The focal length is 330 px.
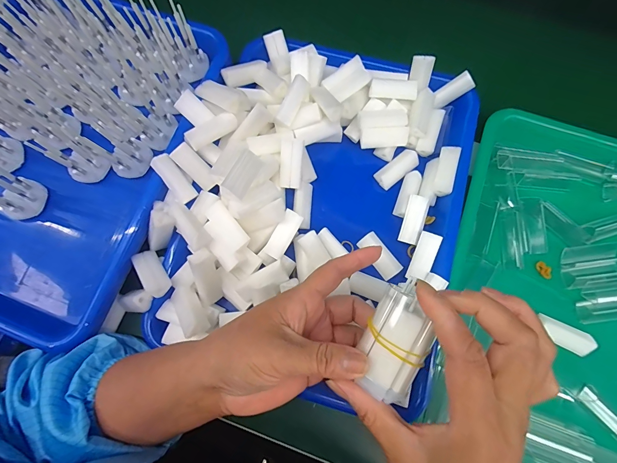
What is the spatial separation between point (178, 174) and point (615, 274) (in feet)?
1.351

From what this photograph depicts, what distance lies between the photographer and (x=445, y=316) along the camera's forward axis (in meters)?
0.169

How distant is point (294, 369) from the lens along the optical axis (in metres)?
0.188

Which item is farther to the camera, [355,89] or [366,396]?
[355,89]

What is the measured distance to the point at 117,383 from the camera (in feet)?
0.780

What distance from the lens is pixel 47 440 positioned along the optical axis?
23.0 centimetres

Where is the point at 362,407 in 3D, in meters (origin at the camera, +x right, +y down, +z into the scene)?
(0.031, 0.103, 0.189)

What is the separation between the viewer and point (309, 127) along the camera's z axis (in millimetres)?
313

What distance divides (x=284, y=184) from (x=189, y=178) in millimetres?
89

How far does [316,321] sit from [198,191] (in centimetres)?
16.7

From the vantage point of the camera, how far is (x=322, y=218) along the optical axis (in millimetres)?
324

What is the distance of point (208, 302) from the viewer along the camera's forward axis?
287mm

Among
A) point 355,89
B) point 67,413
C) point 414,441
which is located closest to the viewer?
point 414,441

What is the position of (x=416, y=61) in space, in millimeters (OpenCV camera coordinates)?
(106, -166, 319)

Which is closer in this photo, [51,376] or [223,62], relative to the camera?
[51,376]

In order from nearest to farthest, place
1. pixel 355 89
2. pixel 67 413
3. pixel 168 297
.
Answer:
pixel 67 413 → pixel 168 297 → pixel 355 89

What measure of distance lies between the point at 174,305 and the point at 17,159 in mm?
227

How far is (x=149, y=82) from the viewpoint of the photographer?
30.7 cm

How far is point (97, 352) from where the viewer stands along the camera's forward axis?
262 millimetres

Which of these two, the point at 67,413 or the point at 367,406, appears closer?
the point at 367,406

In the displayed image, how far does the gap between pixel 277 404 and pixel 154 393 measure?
0.080 m

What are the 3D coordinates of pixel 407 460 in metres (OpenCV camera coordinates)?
(0.054, 0.125, 0.178)

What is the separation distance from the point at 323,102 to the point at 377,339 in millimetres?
212
